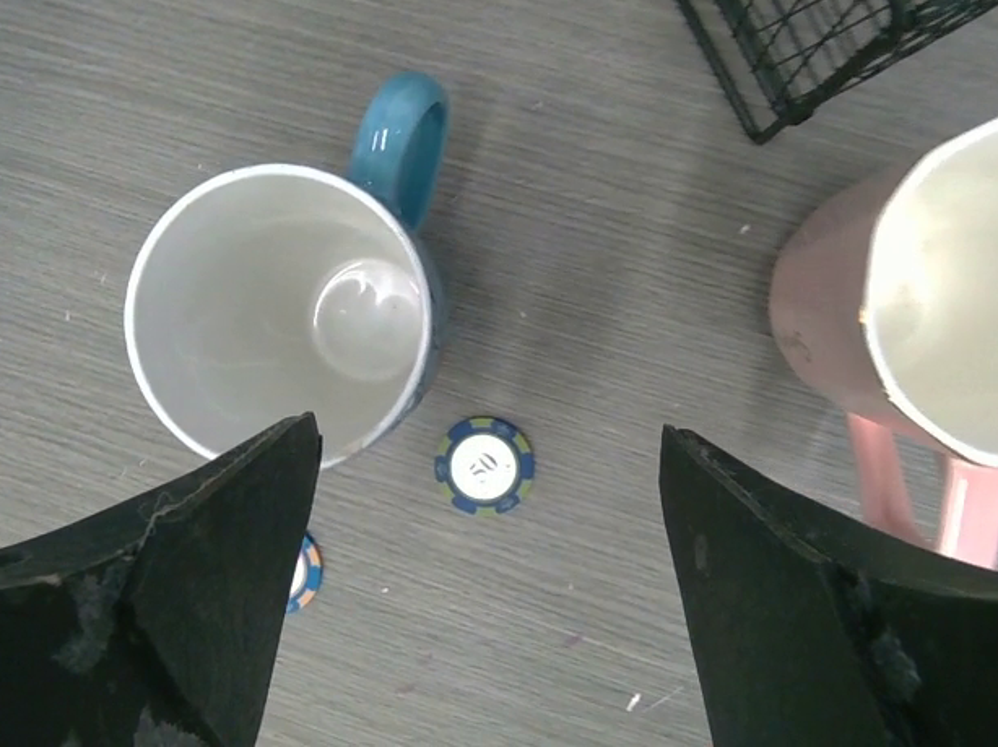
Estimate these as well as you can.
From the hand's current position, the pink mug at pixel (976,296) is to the right.
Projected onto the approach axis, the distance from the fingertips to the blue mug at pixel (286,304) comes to 0.104 m.
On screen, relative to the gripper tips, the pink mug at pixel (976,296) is higher.
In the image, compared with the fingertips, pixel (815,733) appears lower.
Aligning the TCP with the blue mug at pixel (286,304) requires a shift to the left.
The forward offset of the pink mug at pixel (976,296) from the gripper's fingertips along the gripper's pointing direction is 0.075 m.
